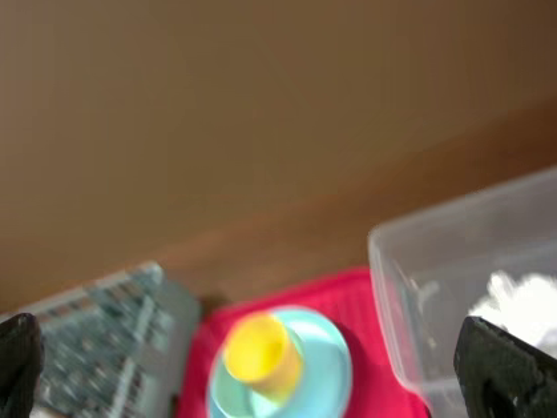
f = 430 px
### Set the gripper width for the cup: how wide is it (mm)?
Roughly 87 mm

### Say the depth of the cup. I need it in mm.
Roughly 447 mm

